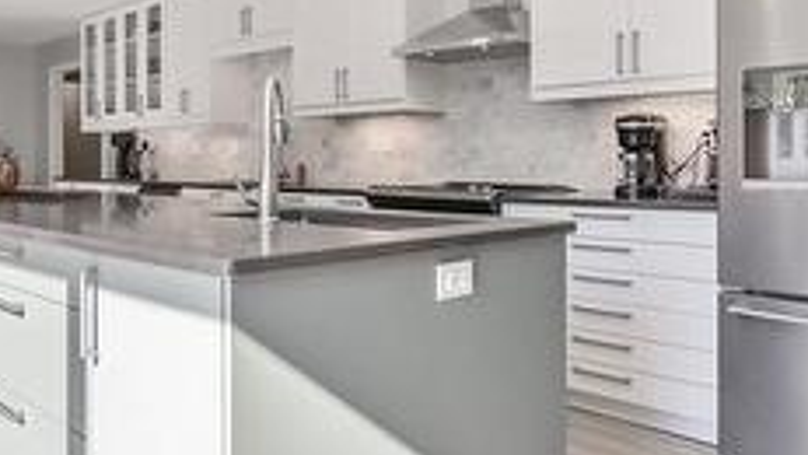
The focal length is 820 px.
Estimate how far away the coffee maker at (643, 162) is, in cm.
348.2
